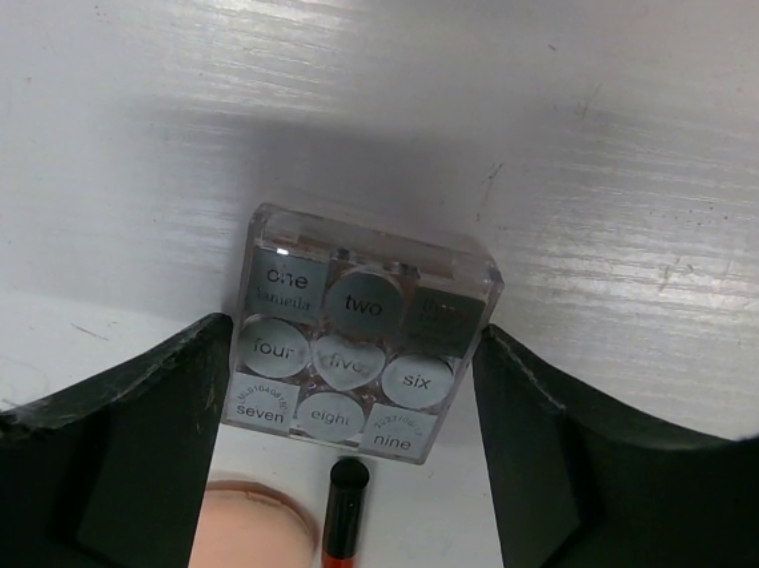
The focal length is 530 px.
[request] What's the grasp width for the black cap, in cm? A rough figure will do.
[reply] 1
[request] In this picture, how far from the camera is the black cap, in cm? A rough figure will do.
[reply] 18
